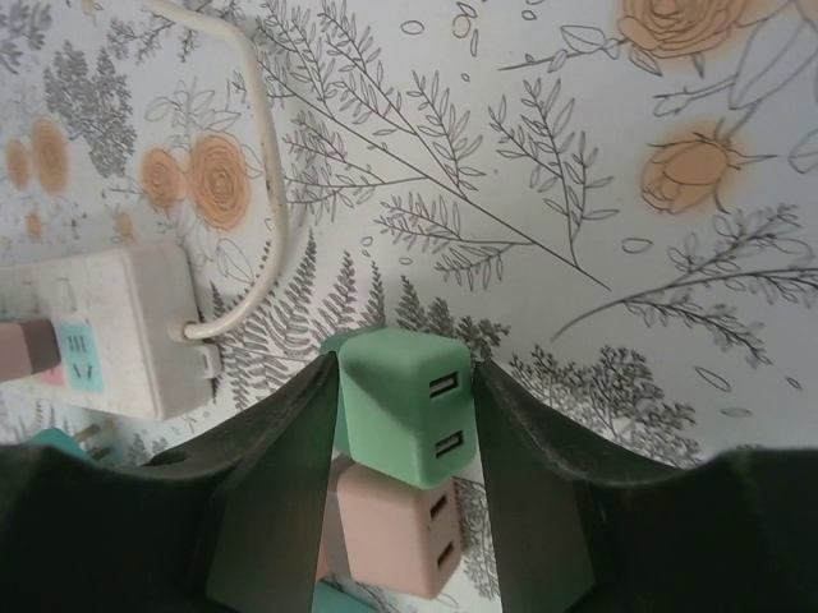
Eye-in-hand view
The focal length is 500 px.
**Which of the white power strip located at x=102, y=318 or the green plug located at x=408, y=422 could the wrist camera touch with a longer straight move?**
the white power strip

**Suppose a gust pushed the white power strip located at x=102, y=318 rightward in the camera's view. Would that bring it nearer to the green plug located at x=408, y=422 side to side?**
yes

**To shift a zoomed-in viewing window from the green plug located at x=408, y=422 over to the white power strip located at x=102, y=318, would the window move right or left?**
left

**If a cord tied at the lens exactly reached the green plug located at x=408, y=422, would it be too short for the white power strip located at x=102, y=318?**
yes

